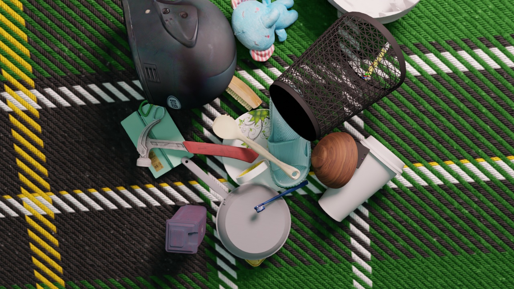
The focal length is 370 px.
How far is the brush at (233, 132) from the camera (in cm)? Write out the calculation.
Edge pixels: (214, 120), (299, 176)
Actual size across the line of sight: about 25.7 cm
Size in the image = sqrt((299 - 214)^2 + (176 - 120)^2) = 102 px
Distance = focal length * actual size / size in the image = 370 * 25.7 / 102 = 93.2 cm
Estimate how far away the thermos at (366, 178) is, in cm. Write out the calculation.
Edge pixels: (388, 149), (331, 216)
Actual size across the line of sight: about 23.3 cm
Size in the image = sqrt((388 - 331)^2 + (216 - 149)^2) = 88 px
Distance = focal length * actual size / size in the image = 370 * 23.3 / 88 = 98.0 cm
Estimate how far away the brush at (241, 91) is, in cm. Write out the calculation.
Edge pixels: (230, 82), (258, 106)
Actual size across the line of sight: about 10.0 cm
Size in the image = sqrt((258 - 230)^2 + (106 - 82)^2) = 37 px
Distance = focal length * actual size / size in the image = 370 * 10.0 / 37 = 100.0 cm
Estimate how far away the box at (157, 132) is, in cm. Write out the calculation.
Edge pixels: (141, 103), (178, 165)
Actual size across the line of sight: about 19.5 cm
Size in the image = sqrt((178 - 141)^2 + (165 - 103)^2) = 72 px
Distance = focal length * actual size / size in the image = 370 * 19.5 / 72 = 100.2 cm
